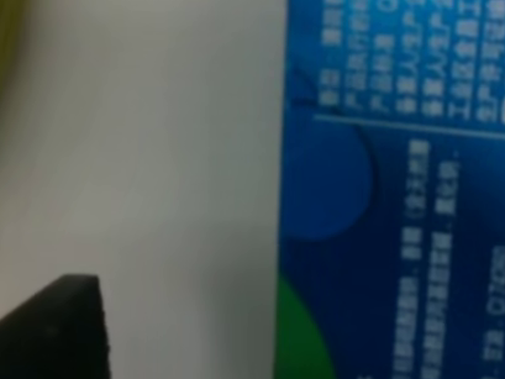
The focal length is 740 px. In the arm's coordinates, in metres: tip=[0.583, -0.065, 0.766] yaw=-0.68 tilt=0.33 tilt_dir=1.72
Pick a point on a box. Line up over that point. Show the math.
Box: pixel (450, 159)
Where the gripper would land: (377, 341)
Gap right in the image ≈ 0.014 m
Gap up in the image ≈ 0.035 m
Image right, in the arm's axes = (cos(yaw), sin(yaw)) = (cos(-0.68), sin(-0.68)) = (0.778, -0.629)
Image up, in the arm's axes = (-sin(yaw), cos(yaw)) = (0.629, 0.778)
Move = gap right × image right + gap up × image up = 0.014 × (0.778, -0.629) + 0.035 × (0.629, 0.778) = (0.033, 0.018) m
Goal = tip + move = (0.583, -0.065) + (0.033, 0.018) = (0.616, -0.047) m
Distance to move = √(0.033² + 0.018²) = 0.038 m
Lined up before the move (within 0.02 m)? 0.038 ≥ 0.02, so no
